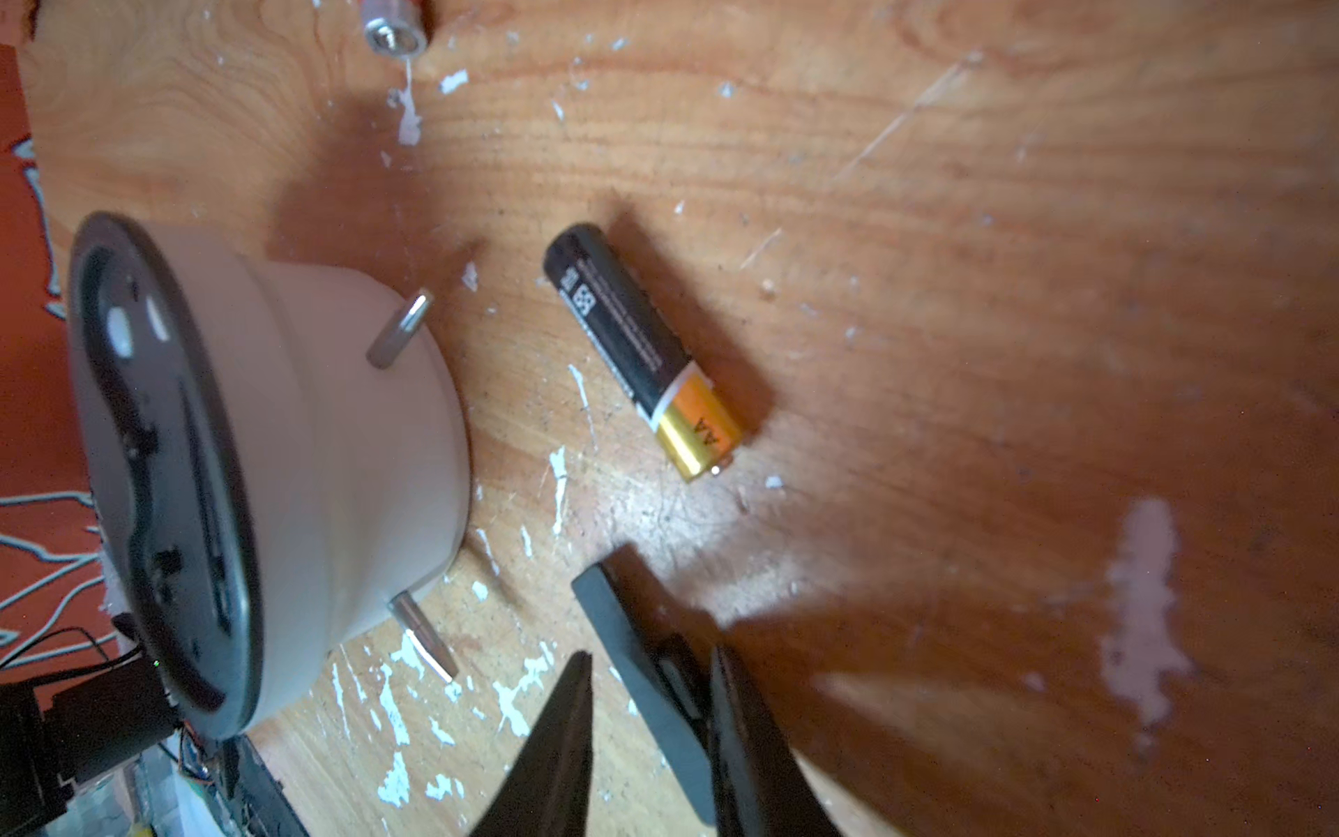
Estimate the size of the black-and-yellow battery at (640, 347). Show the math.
Physical size ≈ 4.9 cm
Edges: (562, 233), (722, 467)
Apparent size = √((722 - 562)² + (467 - 233)²) = 283 px
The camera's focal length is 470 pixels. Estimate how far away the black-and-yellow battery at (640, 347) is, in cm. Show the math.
Depth = focal length × physical size / apparent size = 470 × 4.9 / 283 = 8.1 cm
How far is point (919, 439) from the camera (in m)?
0.071
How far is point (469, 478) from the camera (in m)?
0.134
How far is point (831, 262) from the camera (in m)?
0.074
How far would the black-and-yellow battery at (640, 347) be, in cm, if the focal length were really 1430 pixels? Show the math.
Depth = focal length × physical size / apparent size = 1430 × 4.9 / 283 = 24.8 cm
